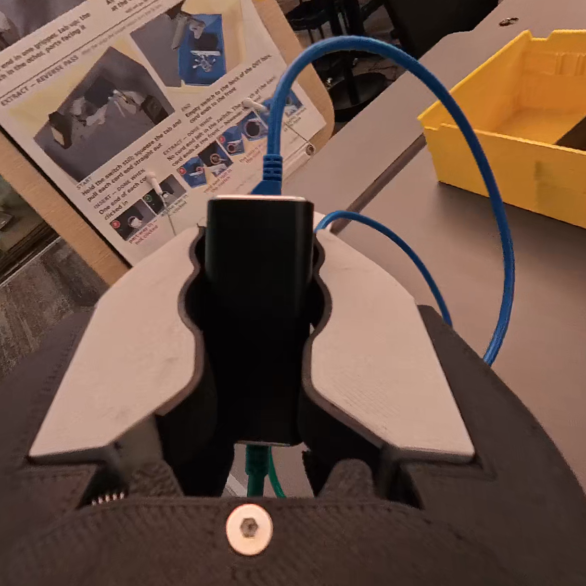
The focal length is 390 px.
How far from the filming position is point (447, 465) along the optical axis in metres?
0.066

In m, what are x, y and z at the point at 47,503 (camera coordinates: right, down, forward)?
(-0.036, 0.030, 0.056)

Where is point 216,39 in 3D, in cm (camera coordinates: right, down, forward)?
(-8.2, -27.0, 38.2)

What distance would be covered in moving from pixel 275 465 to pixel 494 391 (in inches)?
13.47

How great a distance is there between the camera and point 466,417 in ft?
0.238

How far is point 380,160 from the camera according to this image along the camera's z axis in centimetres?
61.6

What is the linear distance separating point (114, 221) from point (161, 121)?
113 millimetres

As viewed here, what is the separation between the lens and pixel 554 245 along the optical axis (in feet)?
1.407

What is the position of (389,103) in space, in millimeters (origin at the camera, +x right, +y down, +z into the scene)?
(178, -359, 713)

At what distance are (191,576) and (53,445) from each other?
0.106 ft

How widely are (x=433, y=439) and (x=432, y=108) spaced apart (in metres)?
0.506

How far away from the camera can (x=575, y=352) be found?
14.23 inches

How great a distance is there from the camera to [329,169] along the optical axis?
648mm

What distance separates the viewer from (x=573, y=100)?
52.2 cm

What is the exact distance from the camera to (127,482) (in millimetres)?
66

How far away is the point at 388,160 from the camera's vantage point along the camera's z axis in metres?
0.611

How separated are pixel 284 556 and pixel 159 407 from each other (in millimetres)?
32
